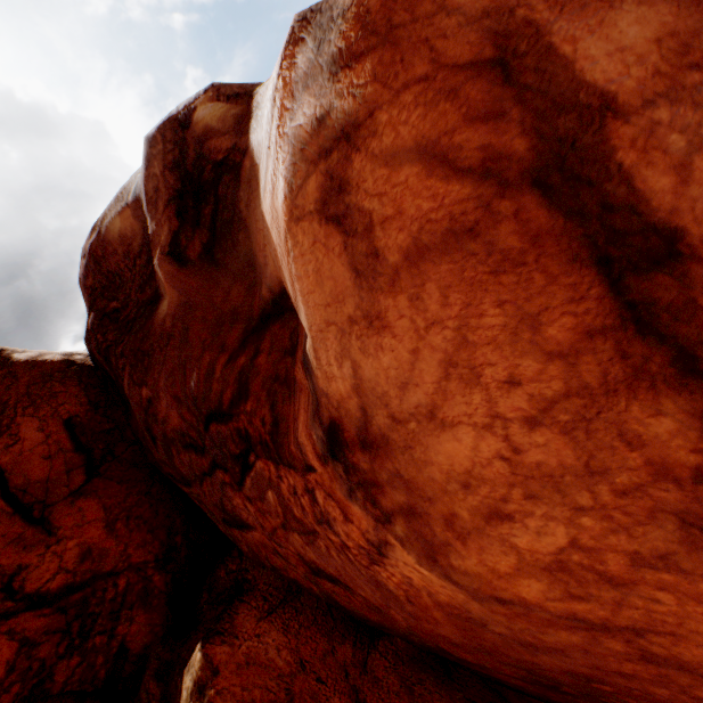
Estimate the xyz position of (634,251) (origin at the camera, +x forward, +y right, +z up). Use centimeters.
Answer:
(220, 171, 61)

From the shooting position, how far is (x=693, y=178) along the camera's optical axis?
228 centimetres

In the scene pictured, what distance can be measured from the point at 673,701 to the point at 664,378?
4.14 m

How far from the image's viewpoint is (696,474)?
2374 millimetres

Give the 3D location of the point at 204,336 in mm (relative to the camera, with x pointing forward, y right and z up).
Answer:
(6500, -2611, 259)

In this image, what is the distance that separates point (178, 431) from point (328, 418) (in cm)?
530

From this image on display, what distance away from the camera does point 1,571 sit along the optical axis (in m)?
8.35

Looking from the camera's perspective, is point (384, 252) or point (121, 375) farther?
point (121, 375)

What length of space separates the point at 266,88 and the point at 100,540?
1118 cm

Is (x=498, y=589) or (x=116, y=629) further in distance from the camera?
(x=116, y=629)

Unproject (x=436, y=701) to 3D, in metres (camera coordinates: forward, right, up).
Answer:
(6.23, 1.48, -6.04)

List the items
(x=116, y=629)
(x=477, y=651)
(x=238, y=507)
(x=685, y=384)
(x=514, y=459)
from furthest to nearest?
(x=116, y=629) > (x=238, y=507) > (x=477, y=651) > (x=514, y=459) > (x=685, y=384)

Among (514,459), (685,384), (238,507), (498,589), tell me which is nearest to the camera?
(685,384)

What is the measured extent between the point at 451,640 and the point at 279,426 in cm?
403

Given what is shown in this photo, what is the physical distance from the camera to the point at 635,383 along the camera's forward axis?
7.77 feet

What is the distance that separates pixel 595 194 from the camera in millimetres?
2344

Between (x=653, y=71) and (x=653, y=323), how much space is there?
1.86m

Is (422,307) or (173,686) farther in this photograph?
(173,686)

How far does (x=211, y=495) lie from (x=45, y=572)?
4.90 m

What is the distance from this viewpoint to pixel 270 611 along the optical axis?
744 centimetres

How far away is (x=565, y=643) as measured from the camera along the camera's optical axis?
378 centimetres

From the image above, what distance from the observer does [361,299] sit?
337 centimetres

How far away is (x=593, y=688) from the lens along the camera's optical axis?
4.57 meters
